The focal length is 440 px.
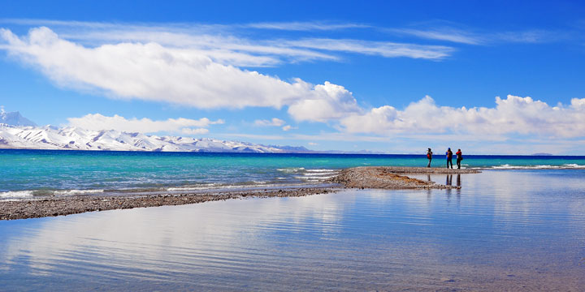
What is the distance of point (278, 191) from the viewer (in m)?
27.4

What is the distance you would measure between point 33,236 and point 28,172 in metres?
42.8

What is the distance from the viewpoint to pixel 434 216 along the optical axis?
1587 centimetres

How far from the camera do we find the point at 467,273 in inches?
321

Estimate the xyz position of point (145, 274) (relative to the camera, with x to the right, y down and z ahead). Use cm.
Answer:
(-272, 238, 818)

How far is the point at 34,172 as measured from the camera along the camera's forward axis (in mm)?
48781

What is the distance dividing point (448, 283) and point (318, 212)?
9574 millimetres

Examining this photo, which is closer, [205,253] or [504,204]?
[205,253]

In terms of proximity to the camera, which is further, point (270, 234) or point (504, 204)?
point (504, 204)

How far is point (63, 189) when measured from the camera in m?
29.3

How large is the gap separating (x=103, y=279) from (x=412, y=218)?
10527 millimetres

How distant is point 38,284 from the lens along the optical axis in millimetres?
7625

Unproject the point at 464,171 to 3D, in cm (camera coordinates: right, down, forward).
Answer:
(2249, 335, 5797)

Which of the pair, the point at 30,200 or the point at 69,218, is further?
the point at 30,200

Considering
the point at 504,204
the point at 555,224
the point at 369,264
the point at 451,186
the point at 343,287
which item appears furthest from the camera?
the point at 451,186

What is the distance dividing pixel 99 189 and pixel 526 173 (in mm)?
52672

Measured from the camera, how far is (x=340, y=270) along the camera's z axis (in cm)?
840

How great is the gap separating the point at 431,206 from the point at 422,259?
10.1 m

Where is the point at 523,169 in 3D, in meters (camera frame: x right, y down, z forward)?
(37.80, 3.92, 72.44)

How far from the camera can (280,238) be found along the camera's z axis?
11469 millimetres

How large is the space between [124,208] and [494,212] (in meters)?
14.7

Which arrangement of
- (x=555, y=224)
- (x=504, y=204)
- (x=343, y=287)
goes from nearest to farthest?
(x=343, y=287) < (x=555, y=224) < (x=504, y=204)

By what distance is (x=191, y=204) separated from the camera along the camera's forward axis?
19984mm
